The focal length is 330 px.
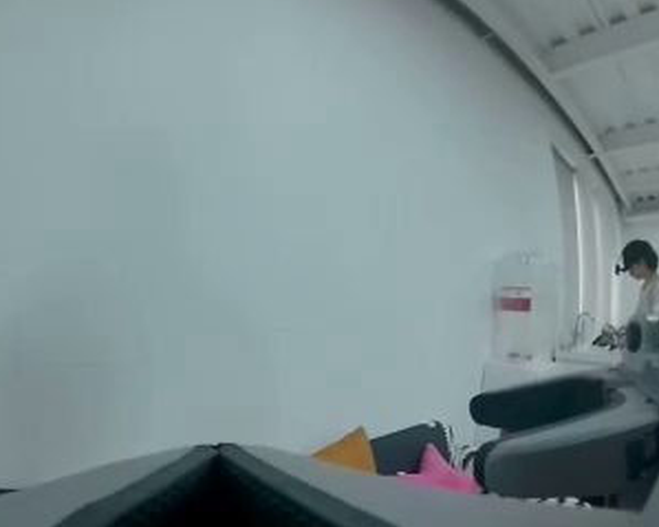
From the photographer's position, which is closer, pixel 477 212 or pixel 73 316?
pixel 73 316

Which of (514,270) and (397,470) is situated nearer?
(397,470)

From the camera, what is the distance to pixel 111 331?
539mm

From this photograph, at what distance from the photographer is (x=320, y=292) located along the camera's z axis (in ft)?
2.877

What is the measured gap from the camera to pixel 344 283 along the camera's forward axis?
3.069 feet

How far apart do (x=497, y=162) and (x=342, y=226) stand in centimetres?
114.6

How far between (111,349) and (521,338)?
4.949 ft

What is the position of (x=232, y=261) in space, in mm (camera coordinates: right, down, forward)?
(-214, -7, 727)

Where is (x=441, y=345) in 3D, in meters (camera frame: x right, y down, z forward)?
(0.411, 0.285, 1.214)

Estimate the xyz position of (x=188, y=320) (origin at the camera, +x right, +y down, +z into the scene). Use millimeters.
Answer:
(-291, 120, 647)

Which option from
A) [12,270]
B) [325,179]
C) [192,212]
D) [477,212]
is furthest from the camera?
[477,212]

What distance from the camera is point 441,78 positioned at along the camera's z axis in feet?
4.741

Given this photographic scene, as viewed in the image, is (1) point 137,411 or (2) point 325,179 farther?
(2) point 325,179

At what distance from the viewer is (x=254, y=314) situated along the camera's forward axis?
29.51 inches

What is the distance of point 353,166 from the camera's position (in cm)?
100.8

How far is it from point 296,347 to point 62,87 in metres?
0.805

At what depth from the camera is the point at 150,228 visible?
612 millimetres

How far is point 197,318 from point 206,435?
27.0cm

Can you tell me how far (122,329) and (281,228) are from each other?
443mm

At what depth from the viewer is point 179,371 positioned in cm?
62.3

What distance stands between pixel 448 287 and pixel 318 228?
620mm

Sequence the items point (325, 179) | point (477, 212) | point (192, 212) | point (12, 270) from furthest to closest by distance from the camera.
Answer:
point (477, 212), point (325, 179), point (192, 212), point (12, 270)

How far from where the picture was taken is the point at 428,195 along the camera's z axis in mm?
1237
